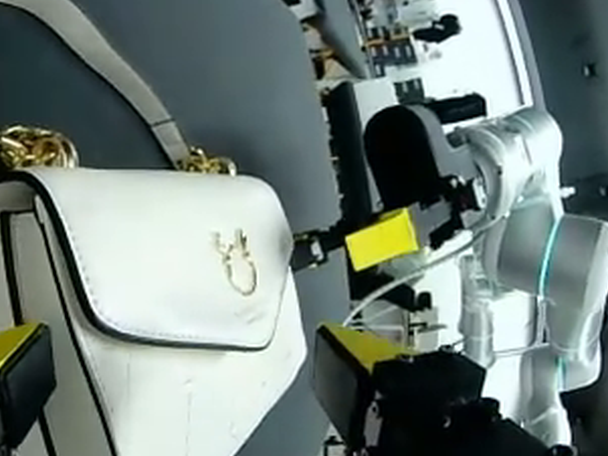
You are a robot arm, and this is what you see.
**What's the distance to the spot at (27, 368) from the camera position?**
roughly 7.8 centimetres

**Give me the direct distance from the spot at (475, 132) to the spot at (126, 450).**
roughly 38.8 centimetres

**How far is it from the spot at (172, 301) over to the spot at (17, 261)?**
roughly 5.8 centimetres

**i need the depth for the spot at (384, 95)**
roughly 159.7 centimetres

**The spot at (172, 301) vs the spot at (475, 132): is the first one farther from the camera? (Y/N)**
N

**Which is the far one, the spot at (17, 261) or the spot at (520, 89)?**
the spot at (520, 89)

**How far from the spot at (520, 89) is the spot at (384, 95)?**
roughly 384.0 centimetres

**For this image, determine the depth of the spot at (126, 450).**
roughly 11.4 centimetres

